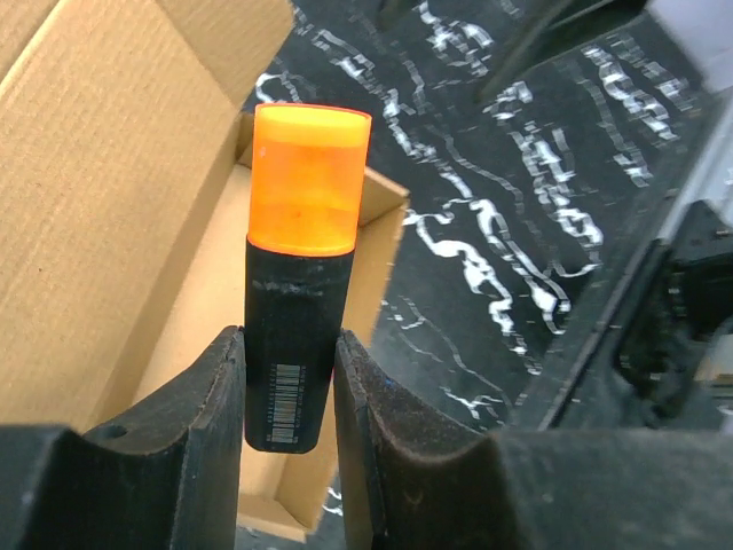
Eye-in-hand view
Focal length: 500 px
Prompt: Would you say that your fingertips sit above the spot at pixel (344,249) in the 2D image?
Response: no

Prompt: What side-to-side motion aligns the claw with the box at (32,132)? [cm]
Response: 8.5 centimeters left

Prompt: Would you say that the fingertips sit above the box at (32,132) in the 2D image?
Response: no

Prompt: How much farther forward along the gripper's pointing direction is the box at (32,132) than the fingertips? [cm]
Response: about 5.8 centimeters

